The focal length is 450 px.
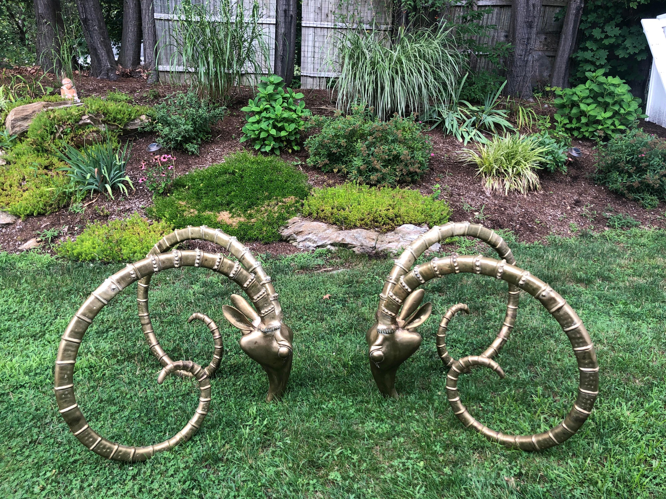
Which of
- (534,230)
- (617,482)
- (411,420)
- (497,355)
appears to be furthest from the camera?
(534,230)

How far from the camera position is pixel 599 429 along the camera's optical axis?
221cm

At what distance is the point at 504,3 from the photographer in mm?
8164

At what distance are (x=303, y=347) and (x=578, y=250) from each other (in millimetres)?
3216

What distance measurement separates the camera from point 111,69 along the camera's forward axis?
7.82 m

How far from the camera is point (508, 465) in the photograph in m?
2.05

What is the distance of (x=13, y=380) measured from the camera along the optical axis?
266cm

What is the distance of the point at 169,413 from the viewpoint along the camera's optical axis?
2422 millimetres

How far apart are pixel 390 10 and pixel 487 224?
4.66 metres

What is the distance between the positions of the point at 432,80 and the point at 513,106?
5.73 ft

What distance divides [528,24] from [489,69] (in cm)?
99

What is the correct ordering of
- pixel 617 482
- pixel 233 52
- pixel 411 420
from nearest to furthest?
pixel 617 482
pixel 411 420
pixel 233 52

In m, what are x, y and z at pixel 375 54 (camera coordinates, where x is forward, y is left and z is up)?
(6.53, -0.62, 2.83)

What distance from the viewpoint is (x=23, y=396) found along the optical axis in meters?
2.54

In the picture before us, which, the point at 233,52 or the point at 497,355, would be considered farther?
the point at 233,52

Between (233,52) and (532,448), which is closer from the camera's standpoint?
(532,448)

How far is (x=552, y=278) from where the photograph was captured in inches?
155

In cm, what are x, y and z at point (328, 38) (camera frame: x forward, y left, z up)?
(772, 8, 362)

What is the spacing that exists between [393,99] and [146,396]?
539 centimetres

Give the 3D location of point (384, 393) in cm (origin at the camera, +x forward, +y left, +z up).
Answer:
(249, -28, -80)

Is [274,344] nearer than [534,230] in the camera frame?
Yes

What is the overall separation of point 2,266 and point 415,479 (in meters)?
4.23

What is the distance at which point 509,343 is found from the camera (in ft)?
9.83
